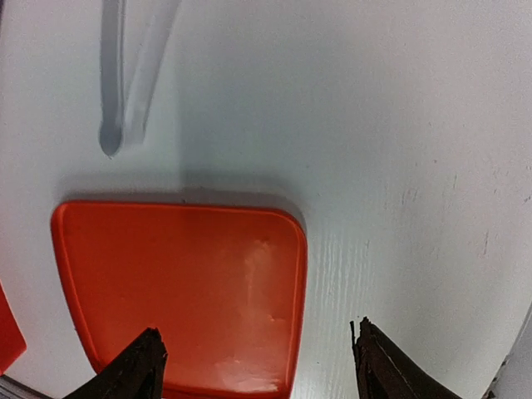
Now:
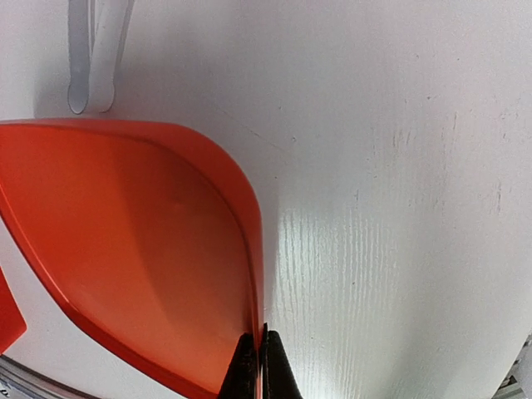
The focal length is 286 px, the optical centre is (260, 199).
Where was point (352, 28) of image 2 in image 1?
[376, 95]
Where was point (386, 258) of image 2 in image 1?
[387, 296]
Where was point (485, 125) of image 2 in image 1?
[479, 183]
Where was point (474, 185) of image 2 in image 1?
[466, 234]
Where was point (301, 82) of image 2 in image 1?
[327, 143]
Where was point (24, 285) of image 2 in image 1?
[27, 308]
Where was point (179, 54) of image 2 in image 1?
[212, 104]
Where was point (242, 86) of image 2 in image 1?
[273, 143]
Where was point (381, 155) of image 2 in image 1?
[390, 210]
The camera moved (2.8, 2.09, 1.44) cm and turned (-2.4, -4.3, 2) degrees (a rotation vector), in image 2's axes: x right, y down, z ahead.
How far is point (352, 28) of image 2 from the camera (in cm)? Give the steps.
Match in image 1: (376, 95)
Lens distortion: too large to triangulate
Depth ≈ 12.8 cm
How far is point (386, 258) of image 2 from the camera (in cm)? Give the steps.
Match in image 1: (387, 296)
Lens distortion: too large to triangulate
Depth ≈ 16.2 cm
